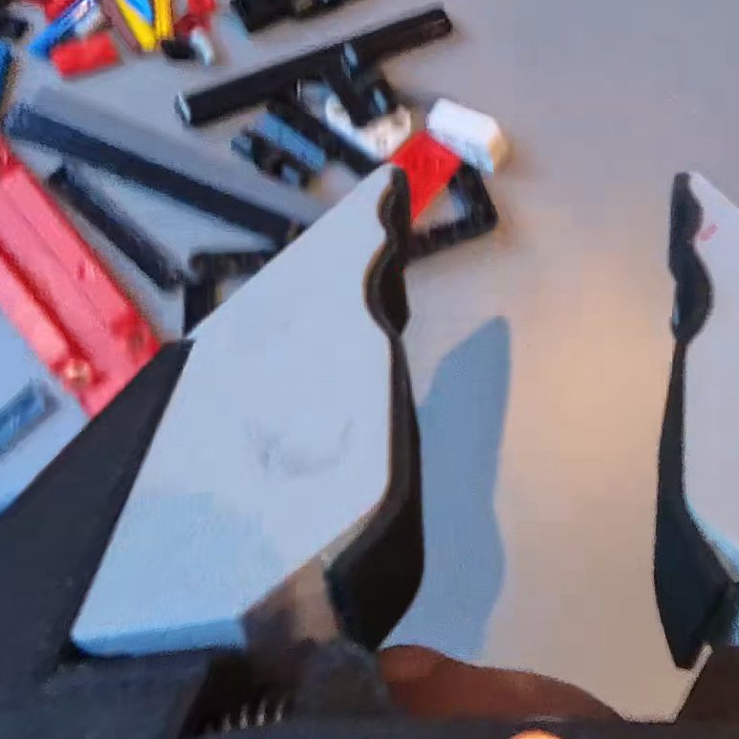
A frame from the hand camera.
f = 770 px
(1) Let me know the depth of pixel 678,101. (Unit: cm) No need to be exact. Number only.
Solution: 23
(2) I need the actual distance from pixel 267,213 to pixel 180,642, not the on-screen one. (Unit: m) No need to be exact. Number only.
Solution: 0.17
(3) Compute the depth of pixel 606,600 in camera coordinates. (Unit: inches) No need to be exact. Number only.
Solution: 8
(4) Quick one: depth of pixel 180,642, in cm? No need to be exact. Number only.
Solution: 7
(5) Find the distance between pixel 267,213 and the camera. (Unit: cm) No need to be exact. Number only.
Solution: 22
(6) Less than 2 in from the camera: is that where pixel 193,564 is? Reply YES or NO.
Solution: NO.
